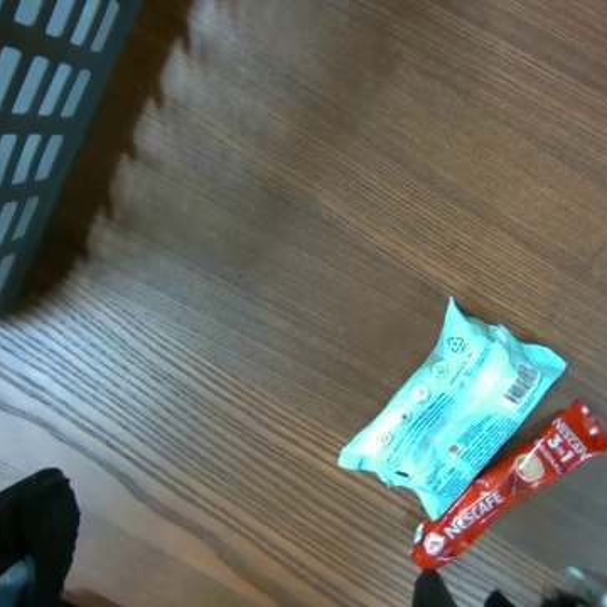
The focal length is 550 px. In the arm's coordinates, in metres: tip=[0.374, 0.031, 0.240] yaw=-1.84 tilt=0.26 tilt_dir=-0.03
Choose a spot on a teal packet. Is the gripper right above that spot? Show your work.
Teal packet: pixel (462, 403)
Spot straight below the gripper: (373, 275)
Offset right in the picture ≈ 0.054 m
Offset up in the picture ≈ -0.070 m
Picture right, in the arm's axes = (cos(yaw), sin(yaw)) = (cos(-1.84), sin(-1.84)) = (-0.266, -0.964)
Picture up, in the arm's axes = (-sin(yaw), cos(yaw)) = (0.964, -0.266)
Move = offset right × picture right + offset up × picture up = 0.054 × (-0.266, -0.964) + (-0.070) × (0.964, -0.266) = (-0.082, -0.033) m
Goal = tip + move = (0.374, 0.031) + (-0.082, -0.033) = (0.292, -0.002) m
Distance to move = √((-0.082)² + (-0.033)²) = 0.088 m
Lined up (within 0.02 m)? 0.088 ≥ 0.02, so no
